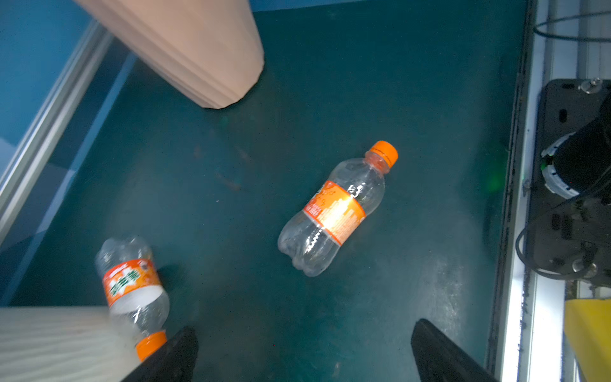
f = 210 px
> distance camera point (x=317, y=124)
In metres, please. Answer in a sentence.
From the lens, point (x=317, y=124) is about 0.315 metres away.
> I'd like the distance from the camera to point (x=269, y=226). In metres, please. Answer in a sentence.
Point (x=269, y=226) appears at a camera distance of 0.291 metres.
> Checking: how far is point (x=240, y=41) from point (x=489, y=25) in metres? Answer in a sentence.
The segment joining point (x=240, y=41) and point (x=489, y=25) has a length of 0.331 metres.
